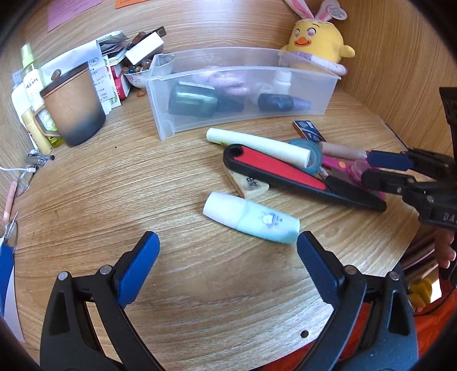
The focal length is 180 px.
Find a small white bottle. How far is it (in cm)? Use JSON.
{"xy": [248, 217], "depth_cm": 12.0}
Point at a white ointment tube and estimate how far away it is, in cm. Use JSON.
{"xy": [286, 152], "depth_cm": 13.8}
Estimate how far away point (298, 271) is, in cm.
10.8
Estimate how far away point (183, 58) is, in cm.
24.1
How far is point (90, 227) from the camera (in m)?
0.123
